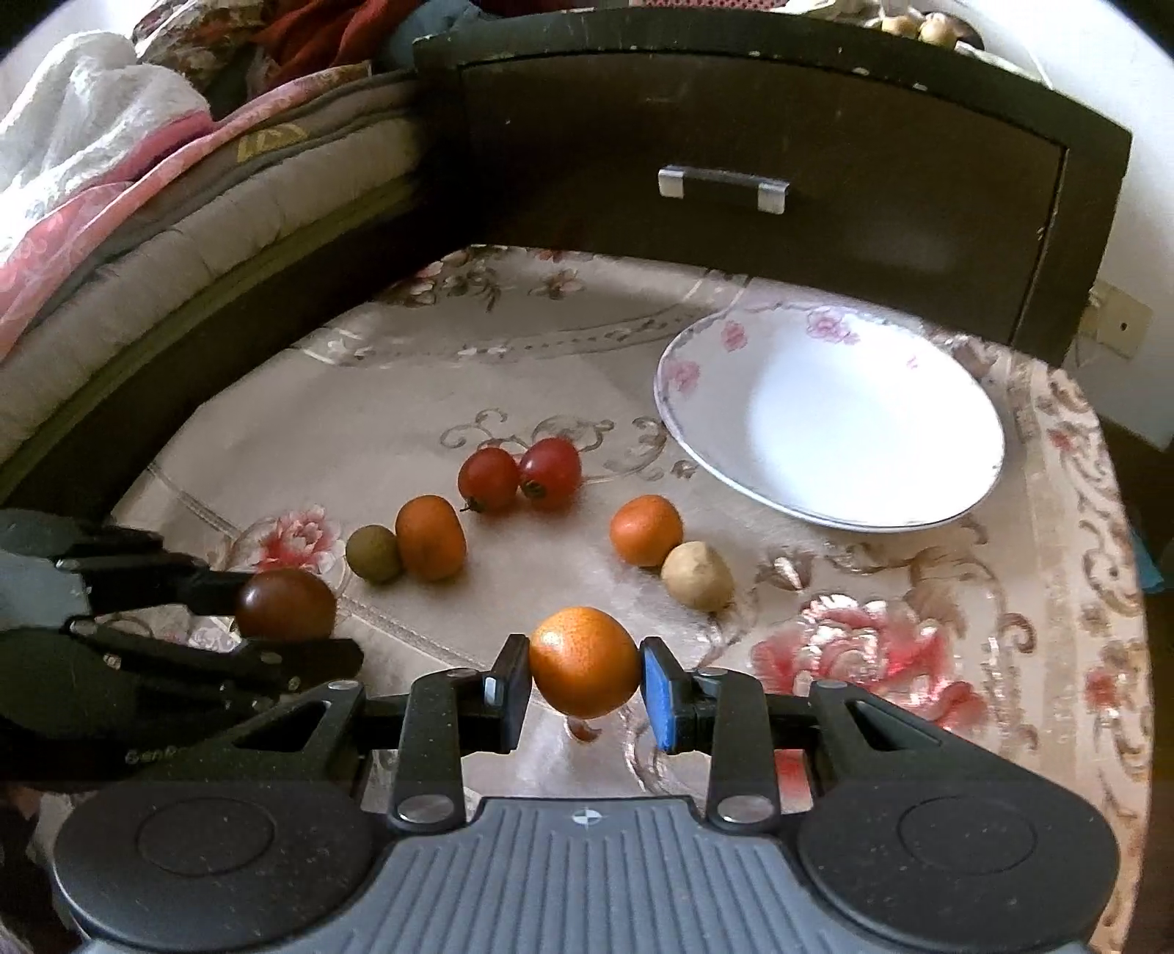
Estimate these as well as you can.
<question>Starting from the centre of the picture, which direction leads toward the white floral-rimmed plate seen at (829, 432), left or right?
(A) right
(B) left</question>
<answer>A</answer>
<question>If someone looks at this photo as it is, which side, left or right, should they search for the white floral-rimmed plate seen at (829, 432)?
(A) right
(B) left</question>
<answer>A</answer>
